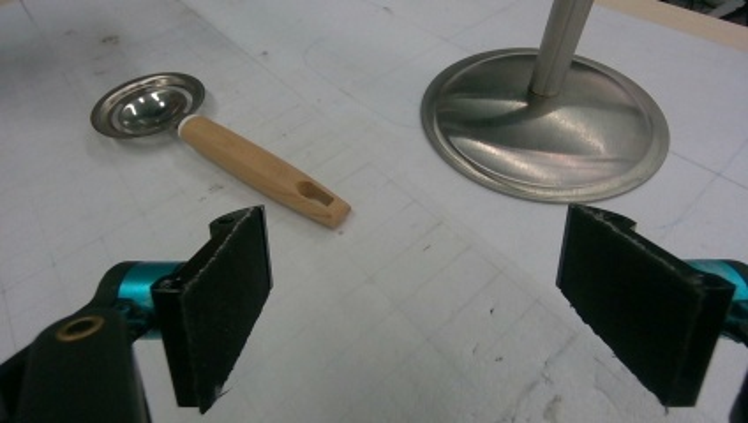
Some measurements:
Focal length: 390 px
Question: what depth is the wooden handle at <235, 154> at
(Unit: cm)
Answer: Approx. 21.3 cm.

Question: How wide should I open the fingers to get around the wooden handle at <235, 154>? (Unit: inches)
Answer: Approx. 0.8 in.

